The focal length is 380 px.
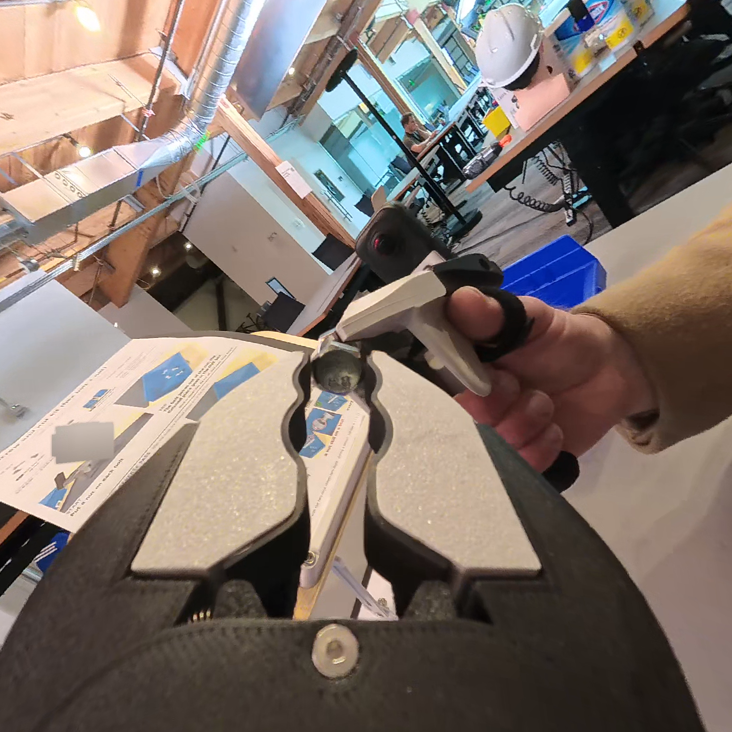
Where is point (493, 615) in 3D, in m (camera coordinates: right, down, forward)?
(0.019, 0.037, 0.056)

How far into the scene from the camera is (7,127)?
2.641 m

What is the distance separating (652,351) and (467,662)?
0.229m

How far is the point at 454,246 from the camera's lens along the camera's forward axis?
13.477 feet

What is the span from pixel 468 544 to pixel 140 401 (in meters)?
0.481

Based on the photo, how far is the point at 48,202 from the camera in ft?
9.288

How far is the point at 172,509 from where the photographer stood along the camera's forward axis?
0.068 metres

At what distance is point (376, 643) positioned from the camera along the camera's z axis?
48 mm

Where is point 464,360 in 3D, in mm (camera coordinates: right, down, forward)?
(38, -1, 156)

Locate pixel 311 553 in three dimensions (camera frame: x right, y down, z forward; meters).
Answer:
(-0.044, 0.149, 0.288)

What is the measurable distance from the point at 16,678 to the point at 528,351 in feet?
0.689

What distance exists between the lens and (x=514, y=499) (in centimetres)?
7.5

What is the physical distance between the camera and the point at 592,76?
1440mm

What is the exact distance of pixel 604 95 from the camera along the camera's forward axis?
1.442 metres

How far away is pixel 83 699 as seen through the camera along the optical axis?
4.0 centimetres

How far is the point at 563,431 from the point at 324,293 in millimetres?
2949

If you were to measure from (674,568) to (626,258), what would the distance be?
1.469ft

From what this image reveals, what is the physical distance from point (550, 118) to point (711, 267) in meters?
1.595
